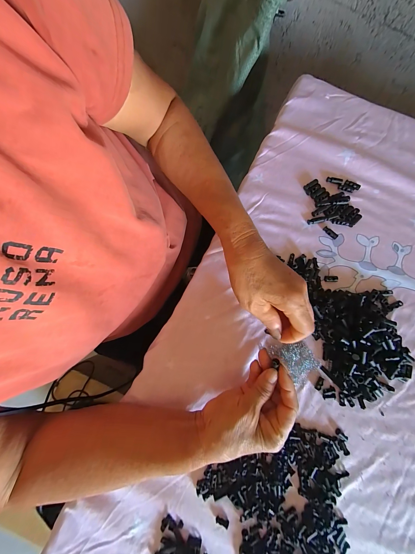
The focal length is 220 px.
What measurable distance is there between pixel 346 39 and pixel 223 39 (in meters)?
0.345

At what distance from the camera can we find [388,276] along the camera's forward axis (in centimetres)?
32.9

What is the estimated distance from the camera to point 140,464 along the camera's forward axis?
272mm

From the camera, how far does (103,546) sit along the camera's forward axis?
0.317 m

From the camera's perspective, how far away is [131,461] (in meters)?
0.273

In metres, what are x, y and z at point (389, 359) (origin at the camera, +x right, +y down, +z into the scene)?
(0.250, 0.109, 0.301)

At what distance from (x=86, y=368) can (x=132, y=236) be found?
19.13 inches

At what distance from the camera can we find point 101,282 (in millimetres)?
261

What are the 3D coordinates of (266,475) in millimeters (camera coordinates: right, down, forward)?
(79, 252, 308)

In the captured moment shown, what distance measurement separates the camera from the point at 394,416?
0.311 m

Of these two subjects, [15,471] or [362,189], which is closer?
[15,471]

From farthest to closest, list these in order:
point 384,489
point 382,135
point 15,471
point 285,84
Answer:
point 285,84, point 382,135, point 384,489, point 15,471

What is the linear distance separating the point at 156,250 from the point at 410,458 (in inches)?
17.25

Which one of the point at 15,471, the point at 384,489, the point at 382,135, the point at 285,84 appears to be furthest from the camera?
the point at 285,84

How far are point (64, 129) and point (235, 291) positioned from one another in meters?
0.202

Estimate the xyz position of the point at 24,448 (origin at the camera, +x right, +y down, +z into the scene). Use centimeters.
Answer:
(-20.4, 18.9, 28.0)

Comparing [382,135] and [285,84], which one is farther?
[285,84]

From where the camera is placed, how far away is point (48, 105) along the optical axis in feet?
0.458

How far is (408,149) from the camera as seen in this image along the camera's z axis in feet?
1.126

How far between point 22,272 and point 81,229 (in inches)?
2.09

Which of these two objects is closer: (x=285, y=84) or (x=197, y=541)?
(x=197, y=541)

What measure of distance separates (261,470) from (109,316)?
0.925ft

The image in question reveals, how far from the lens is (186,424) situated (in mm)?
284
